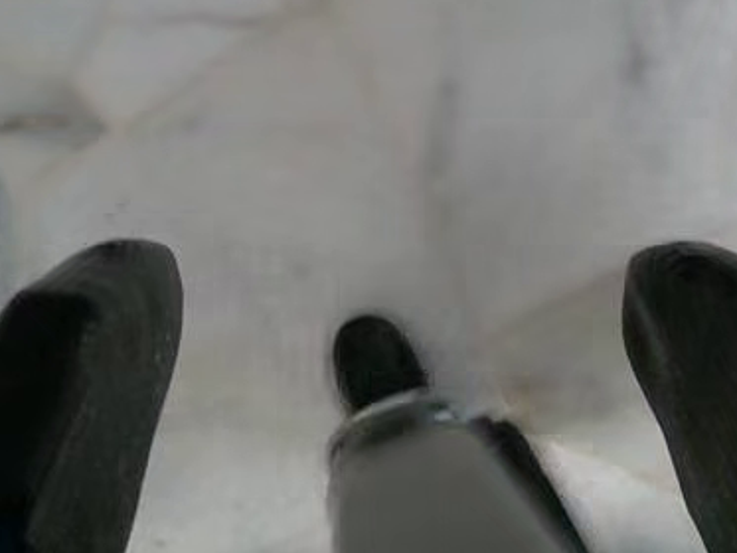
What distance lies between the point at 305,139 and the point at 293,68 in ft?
0.21

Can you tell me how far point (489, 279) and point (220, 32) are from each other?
0.31 m

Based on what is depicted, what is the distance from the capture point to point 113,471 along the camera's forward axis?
0.08m

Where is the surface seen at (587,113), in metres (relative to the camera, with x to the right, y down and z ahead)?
(0.182, -0.136, 0.659)

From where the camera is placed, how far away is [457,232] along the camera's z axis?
2.174 feet

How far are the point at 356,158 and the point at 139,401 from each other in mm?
592

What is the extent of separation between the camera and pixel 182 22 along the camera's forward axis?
67.5 centimetres

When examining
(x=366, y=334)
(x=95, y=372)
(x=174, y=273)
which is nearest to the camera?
(x=95, y=372)

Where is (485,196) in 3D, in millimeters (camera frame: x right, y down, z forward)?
(96, -67, 662)

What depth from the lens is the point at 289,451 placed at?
66.8 centimetres

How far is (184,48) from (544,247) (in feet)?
1.15

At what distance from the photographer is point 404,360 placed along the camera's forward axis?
644 millimetres

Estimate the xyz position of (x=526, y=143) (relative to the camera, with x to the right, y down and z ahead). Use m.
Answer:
(0.131, -0.112, 0.661)

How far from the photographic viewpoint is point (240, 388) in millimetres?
669

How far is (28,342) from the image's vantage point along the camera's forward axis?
6.8 centimetres

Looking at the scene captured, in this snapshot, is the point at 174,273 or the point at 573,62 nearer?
the point at 174,273

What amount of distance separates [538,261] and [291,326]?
0.21 meters

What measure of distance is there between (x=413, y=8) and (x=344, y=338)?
0.29m

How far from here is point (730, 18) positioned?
0.65 meters

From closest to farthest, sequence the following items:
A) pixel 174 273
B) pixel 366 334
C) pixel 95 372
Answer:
pixel 95 372, pixel 174 273, pixel 366 334

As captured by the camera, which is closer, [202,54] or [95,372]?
[95,372]

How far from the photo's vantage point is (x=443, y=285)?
0.66 meters
